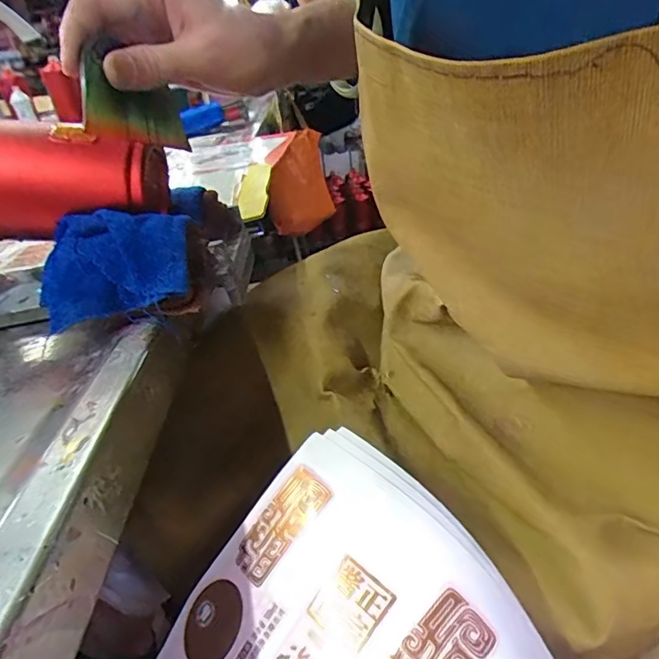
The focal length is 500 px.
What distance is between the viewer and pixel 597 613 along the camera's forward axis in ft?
0.850

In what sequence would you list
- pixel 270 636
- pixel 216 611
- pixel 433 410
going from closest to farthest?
pixel 270 636 < pixel 216 611 < pixel 433 410

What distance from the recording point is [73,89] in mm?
1546

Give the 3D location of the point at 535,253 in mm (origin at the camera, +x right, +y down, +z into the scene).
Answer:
(77, -28, 186)

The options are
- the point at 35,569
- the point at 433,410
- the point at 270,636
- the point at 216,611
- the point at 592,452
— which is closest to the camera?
the point at 35,569

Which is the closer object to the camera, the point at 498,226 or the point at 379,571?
the point at 498,226

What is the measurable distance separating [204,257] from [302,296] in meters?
0.113

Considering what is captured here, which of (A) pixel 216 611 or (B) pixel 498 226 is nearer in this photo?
(B) pixel 498 226

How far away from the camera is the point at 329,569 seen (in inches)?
9.61

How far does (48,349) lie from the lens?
316 millimetres

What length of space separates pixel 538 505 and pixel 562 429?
0.050 meters

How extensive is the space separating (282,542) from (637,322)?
7.77 inches

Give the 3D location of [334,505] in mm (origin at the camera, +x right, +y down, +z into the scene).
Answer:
(3, 94, 267)

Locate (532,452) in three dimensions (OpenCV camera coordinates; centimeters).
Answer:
(12.0, 7.3, 29.7)

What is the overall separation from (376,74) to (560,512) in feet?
0.771

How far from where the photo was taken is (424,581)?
9.13 inches

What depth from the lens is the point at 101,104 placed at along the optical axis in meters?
0.277

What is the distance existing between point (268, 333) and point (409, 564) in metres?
0.226

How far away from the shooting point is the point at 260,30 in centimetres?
31.2

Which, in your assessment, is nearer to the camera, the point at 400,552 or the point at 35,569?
the point at 35,569

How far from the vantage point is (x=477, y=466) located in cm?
29.2

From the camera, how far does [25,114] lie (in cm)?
170.9
